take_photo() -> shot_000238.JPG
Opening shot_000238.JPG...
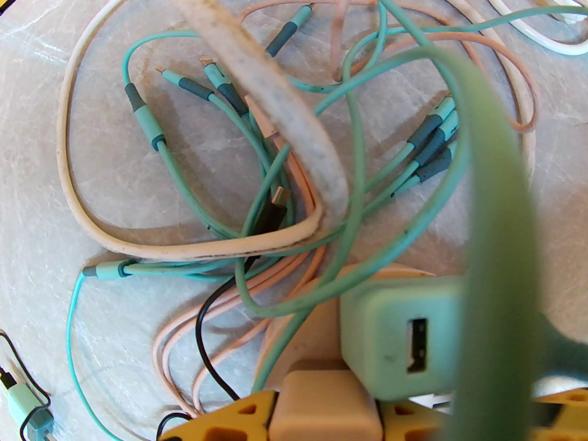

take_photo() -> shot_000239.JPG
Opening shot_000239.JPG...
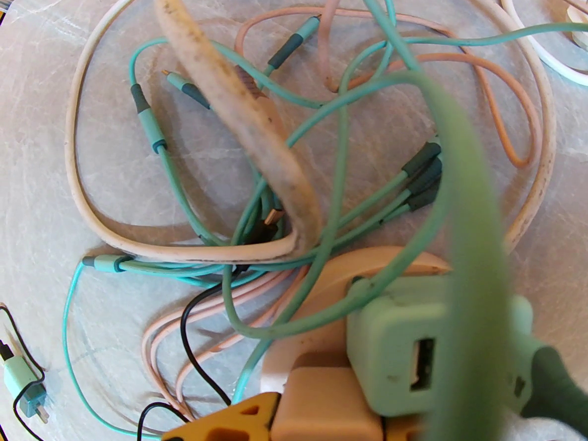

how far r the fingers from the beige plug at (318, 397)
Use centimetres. approx 2.0 centimeters
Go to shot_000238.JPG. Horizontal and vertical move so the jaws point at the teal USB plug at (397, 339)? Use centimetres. Roughly 2.1 centimeters right and 3.4 centimeters up.
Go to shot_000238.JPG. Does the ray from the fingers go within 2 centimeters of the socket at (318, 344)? Yes.
